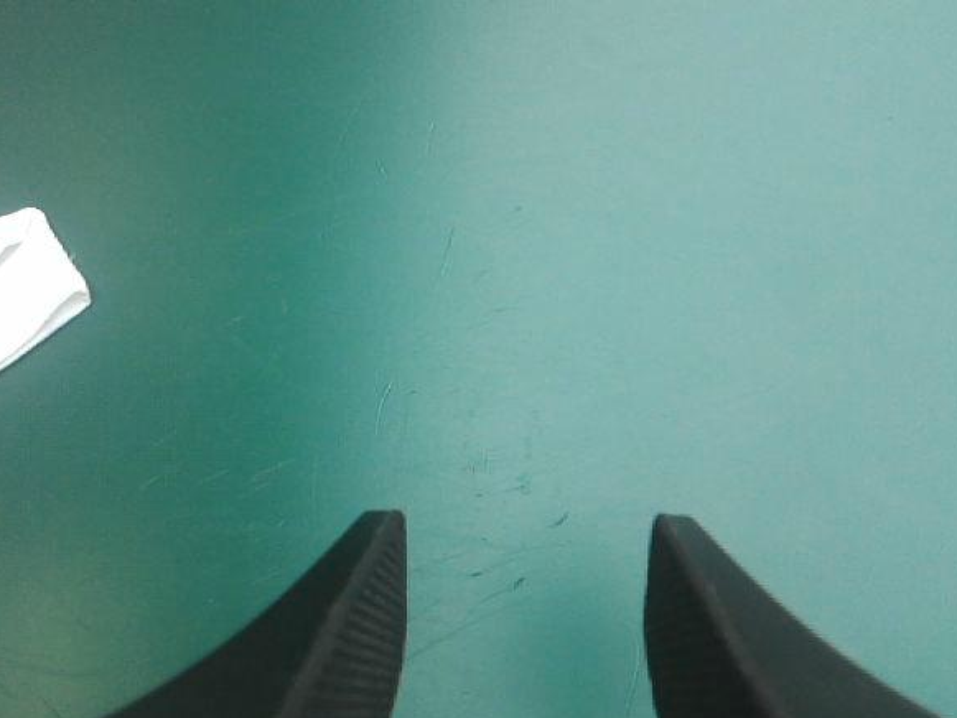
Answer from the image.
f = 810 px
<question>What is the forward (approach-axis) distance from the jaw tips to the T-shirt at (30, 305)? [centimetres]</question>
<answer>28.1</answer>
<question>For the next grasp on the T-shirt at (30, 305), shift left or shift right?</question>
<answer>left</answer>
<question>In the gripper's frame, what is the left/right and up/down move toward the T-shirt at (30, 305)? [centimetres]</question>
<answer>24.0 left and 4.5 down</answer>
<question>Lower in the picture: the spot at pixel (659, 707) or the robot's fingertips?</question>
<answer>the spot at pixel (659, 707)</answer>
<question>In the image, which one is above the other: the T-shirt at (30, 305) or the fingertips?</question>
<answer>the T-shirt at (30, 305)</answer>
